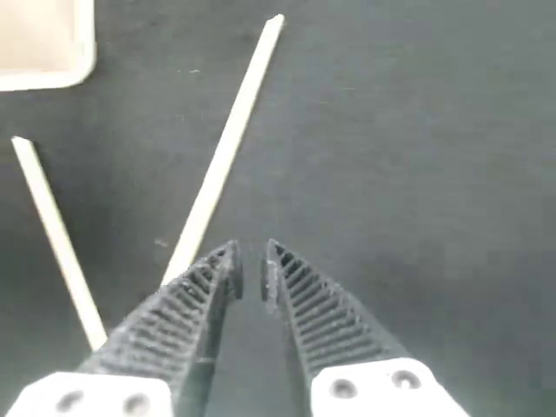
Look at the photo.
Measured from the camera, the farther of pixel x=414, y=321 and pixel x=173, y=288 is pixel x=414, y=321.
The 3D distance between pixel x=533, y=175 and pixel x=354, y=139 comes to 10.0 cm.
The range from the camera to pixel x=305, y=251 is 20.6 cm.
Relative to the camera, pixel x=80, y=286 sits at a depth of 19.8 cm.
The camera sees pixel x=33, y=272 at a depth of 20.1 cm.
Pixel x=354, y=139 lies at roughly 21.9 cm from the camera.
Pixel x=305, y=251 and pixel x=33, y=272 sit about 13.9 cm from each other.
